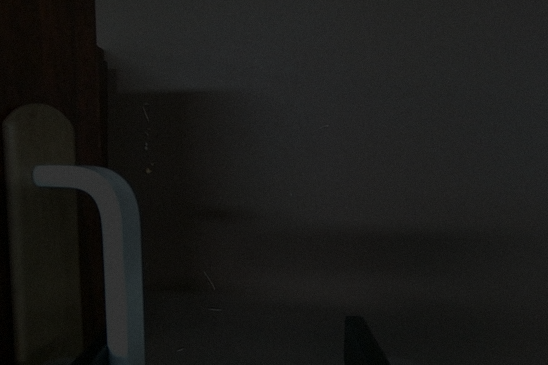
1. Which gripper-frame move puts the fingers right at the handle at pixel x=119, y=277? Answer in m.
0.037 left, 0.037 up, 0.045 back
